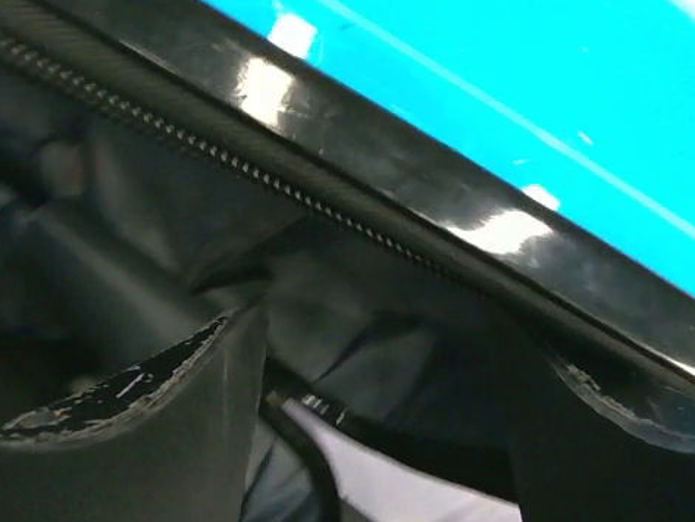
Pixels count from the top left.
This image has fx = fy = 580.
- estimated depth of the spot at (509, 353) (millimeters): 127
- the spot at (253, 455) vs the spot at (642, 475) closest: spot at (642, 475)
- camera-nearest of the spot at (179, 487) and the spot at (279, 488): spot at (179, 487)
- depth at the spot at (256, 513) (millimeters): 408
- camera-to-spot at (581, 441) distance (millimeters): 83
